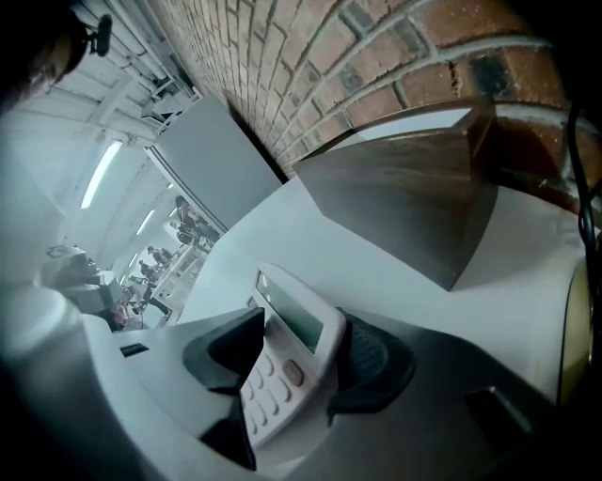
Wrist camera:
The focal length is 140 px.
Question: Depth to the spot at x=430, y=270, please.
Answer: 3.0 inches

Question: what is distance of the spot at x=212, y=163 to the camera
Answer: 28.8 inches

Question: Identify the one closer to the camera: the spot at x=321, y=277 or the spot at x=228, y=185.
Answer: the spot at x=321, y=277

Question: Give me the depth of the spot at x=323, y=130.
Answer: 11.7 inches

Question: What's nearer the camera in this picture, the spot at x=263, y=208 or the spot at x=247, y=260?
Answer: the spot at x=247, y=260

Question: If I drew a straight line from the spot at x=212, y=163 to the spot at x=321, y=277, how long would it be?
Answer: 37.0 inches

